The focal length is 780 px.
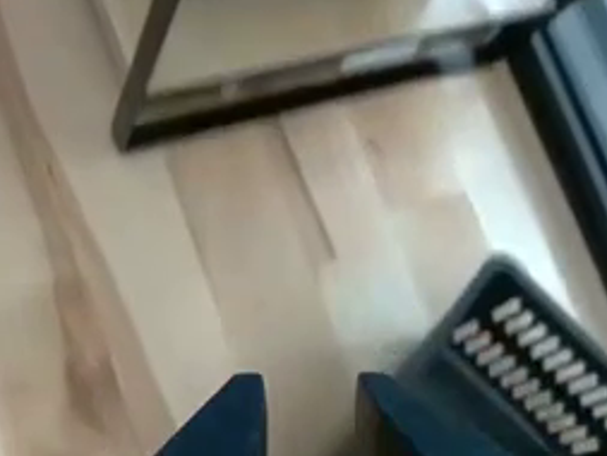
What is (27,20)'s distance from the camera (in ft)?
1.03

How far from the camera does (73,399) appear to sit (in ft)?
0.89

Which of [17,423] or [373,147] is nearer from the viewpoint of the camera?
[17,423]

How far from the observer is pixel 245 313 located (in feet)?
1.01

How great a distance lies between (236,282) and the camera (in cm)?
31.0

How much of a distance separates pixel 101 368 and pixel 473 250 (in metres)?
0.18

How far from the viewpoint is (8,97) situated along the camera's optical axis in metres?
0.30

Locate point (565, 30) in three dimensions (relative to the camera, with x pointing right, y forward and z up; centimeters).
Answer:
(12.6, 39.6, 9.6)

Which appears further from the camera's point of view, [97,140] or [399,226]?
[399,226]

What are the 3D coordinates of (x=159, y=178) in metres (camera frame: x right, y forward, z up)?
(-0.058, 0.313, 0.019)

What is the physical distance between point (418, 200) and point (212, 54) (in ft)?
0.40

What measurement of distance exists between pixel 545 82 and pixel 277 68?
0.16 meters

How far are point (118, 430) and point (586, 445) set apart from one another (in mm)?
191

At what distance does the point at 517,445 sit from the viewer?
330 millimetres

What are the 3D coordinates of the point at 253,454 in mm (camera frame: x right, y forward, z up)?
(-5, 79, -23)

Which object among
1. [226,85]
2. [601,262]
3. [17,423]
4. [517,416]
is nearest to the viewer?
[17,423]

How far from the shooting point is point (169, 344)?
0.29 m

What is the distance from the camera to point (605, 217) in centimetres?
37.6

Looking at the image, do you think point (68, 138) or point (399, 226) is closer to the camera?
point (68, 138)

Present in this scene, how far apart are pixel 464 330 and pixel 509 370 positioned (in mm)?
25

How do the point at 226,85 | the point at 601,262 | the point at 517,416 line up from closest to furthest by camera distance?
the point at 226,85
the point at 517,416
the point at 601,262

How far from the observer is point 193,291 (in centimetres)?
30.1

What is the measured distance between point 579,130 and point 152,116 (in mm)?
205
